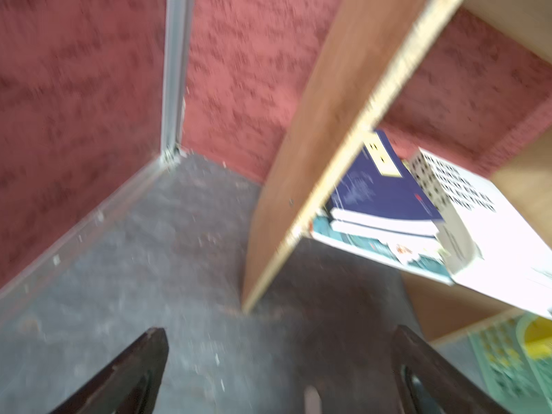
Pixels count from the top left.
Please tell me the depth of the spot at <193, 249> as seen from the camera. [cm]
That's 40.9cm.

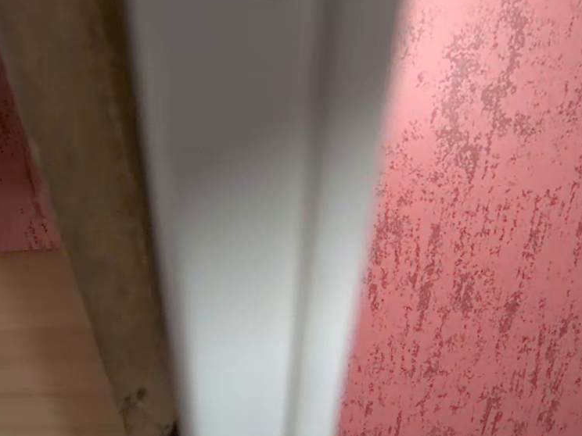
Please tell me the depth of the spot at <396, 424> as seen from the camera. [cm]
That's 60.3cm.

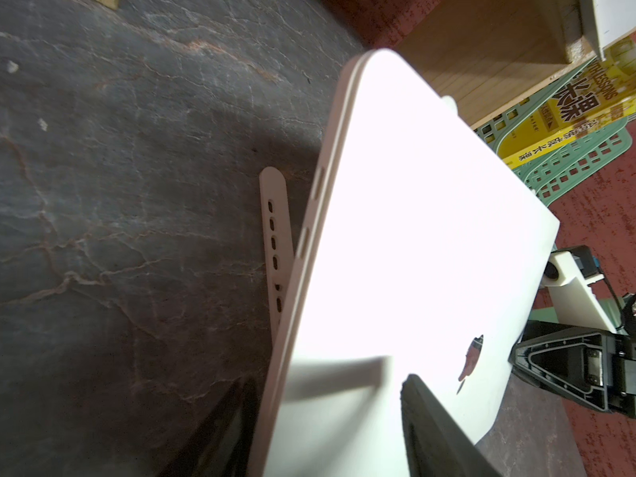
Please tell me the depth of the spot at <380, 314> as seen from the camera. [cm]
That's 9.1cm.

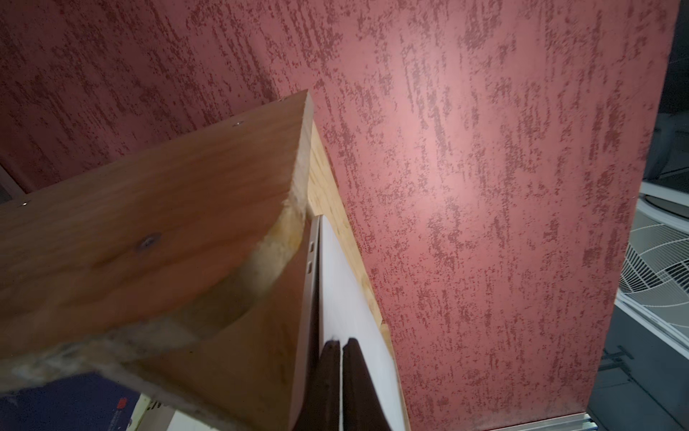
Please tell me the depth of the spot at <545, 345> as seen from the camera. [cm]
That's 53.7cm.

